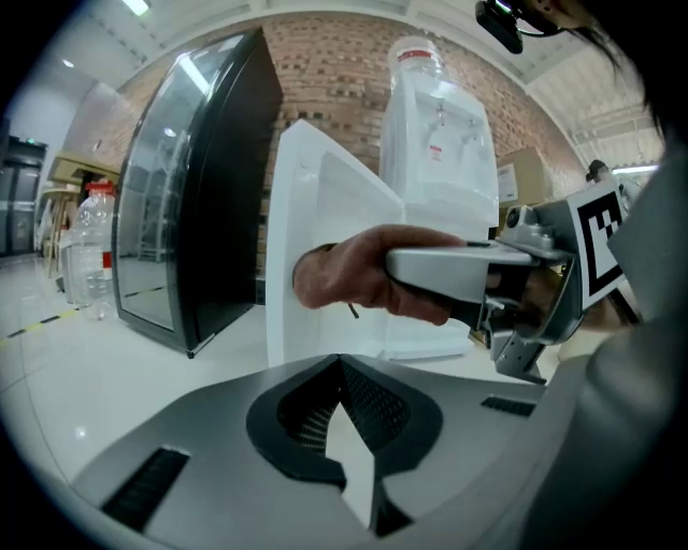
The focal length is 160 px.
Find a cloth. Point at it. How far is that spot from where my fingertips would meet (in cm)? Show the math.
Where the fingertips would meet: pixel (354, 348), depth ~ 11.0 cm
Cloth: pixel (349, 281), depth ~ 12.9 cm
Forward = object depth - fingertip depth = 12.9 - 11.0 = 1.9 cm
Right of the fingertips ~ -0.3 cm
Down from the fingertips ~ -4.7 cm
Distance = sqrt(forward**2 + right**2 + down**2) = sqrt(1.9**2 + (-0.3)**2 + (-4.7)**2) = 5.1 cm
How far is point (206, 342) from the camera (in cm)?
35.4
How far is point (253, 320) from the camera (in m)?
0.54
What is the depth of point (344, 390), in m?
0.09
